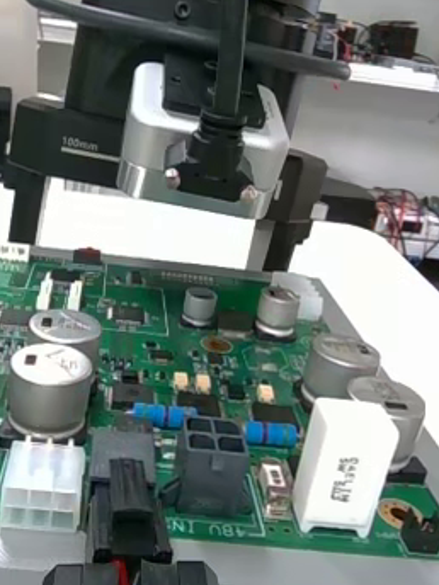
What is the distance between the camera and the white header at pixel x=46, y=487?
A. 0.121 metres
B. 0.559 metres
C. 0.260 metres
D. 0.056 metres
A

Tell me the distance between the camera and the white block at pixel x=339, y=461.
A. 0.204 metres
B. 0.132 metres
B

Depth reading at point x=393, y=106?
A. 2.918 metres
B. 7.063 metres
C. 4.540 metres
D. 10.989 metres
A

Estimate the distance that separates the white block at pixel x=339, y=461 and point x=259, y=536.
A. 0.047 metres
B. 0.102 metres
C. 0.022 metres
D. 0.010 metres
C

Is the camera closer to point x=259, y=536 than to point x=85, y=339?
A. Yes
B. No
A

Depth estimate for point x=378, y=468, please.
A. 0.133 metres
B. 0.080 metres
A

